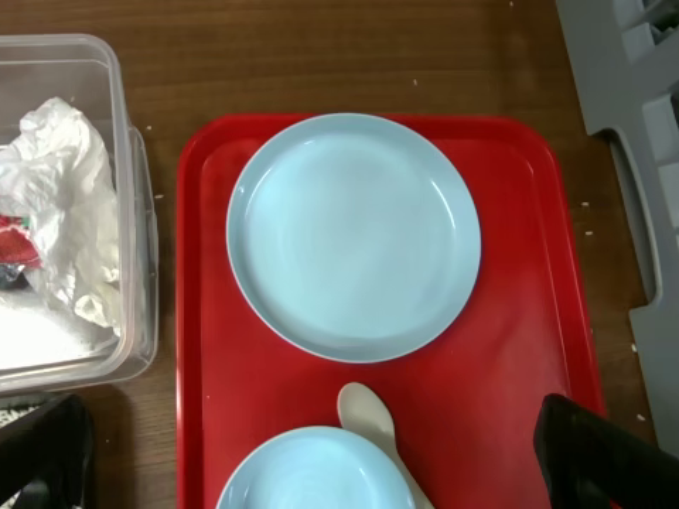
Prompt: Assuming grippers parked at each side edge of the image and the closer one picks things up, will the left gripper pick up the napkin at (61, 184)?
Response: yes

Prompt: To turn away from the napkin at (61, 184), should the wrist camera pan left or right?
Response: right

